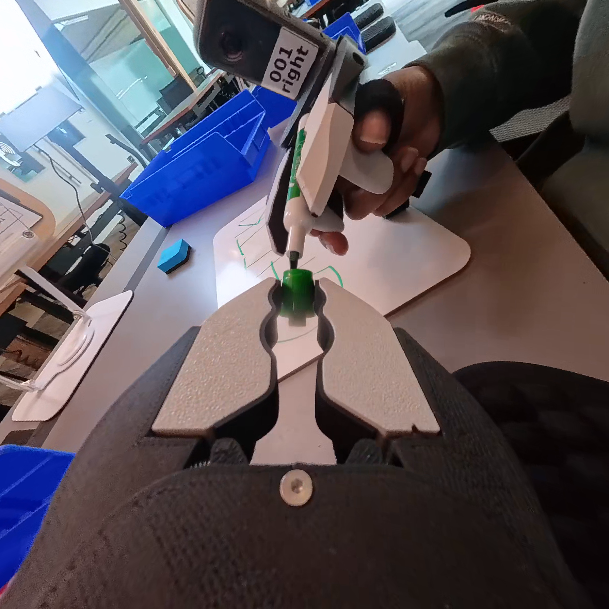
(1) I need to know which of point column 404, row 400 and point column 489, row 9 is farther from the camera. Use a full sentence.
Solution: Between point column 404, row 400 and point column 489, row 9, the greater distance from the camera belongs to point column 489, row 9.
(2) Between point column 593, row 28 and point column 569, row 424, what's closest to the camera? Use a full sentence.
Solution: In this photo, of point column 593, row 28 and point column 569, row 424, the one closer to the camera is point column 569, row 424.
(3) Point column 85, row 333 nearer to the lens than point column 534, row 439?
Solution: No
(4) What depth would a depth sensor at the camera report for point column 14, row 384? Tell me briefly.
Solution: Point column 14, row 384 sits 39.6 cm from the camera.
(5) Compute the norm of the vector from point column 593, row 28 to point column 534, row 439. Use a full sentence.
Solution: The estimated distance from point column 534, row 439 to point column 593, row 28 is 23.8 cm.
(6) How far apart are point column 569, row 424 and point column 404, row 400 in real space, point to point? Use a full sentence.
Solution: Measured in 3D, the distance from point column 569, row 424 to point column 404, row 400 is 9.6 cm.
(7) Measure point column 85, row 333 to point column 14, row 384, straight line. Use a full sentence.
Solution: The distance separating point column 85, row 333 and point column 14, row 384 is roughly 10.9 cm.
